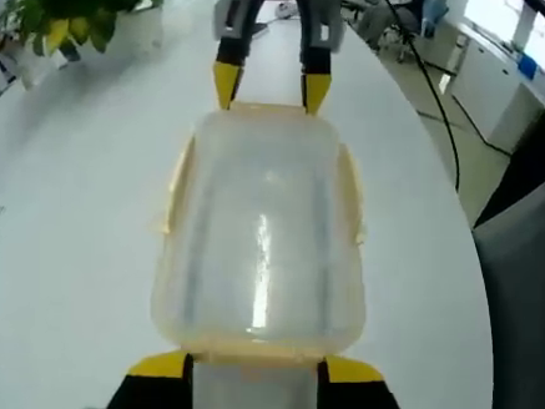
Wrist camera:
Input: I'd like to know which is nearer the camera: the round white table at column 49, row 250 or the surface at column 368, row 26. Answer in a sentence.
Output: Comparing the round white table at column 49, row 250 and the surface at column 368, row 26, the smaller distance from the camera belongs to the round white table at column 49, row 250.
